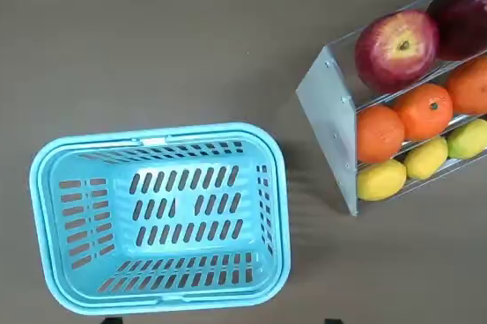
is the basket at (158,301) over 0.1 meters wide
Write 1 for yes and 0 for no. 1
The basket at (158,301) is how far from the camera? 45.1 centimeters.
